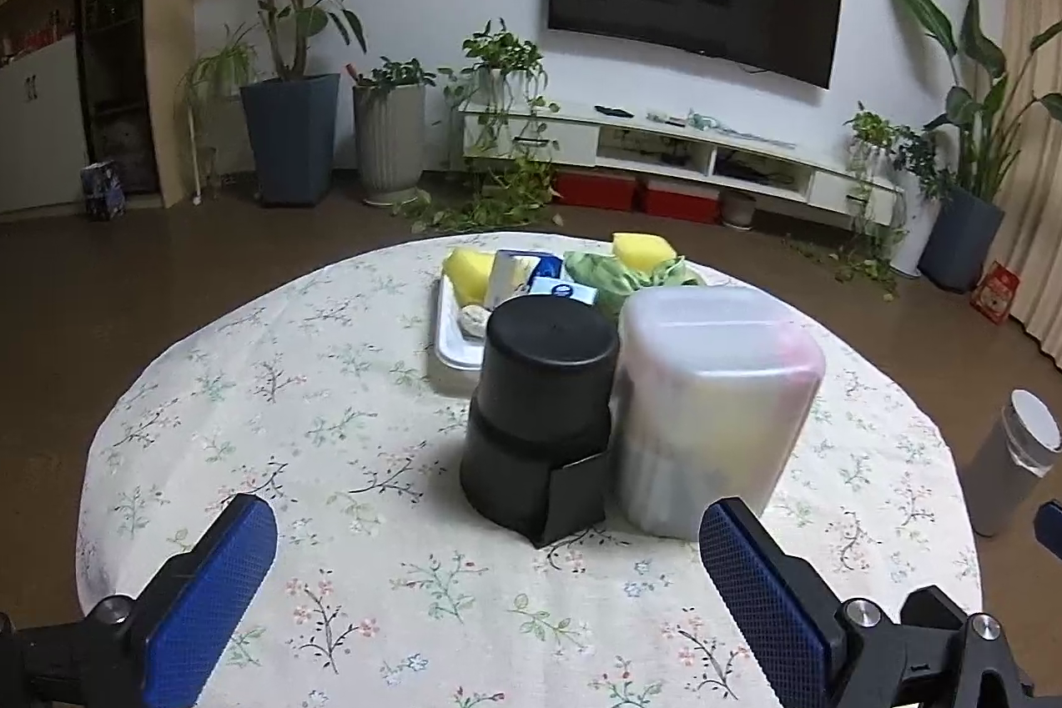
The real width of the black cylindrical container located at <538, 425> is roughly 8 cm.
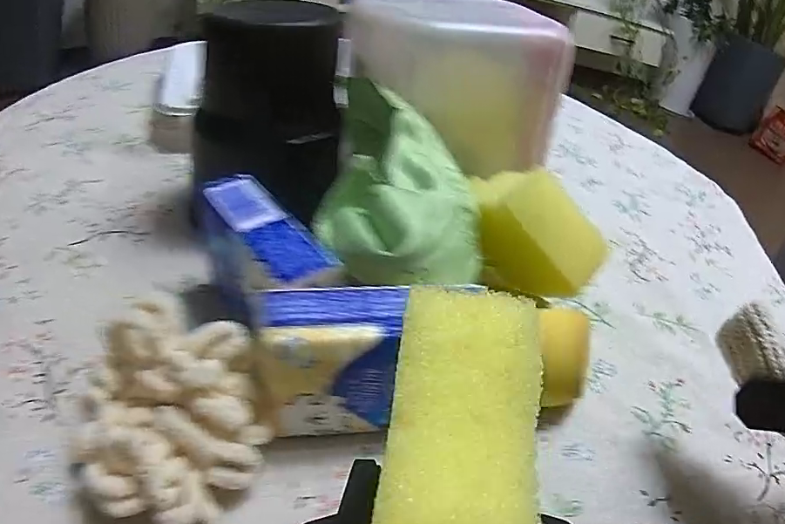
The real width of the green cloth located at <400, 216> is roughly 5 cm.
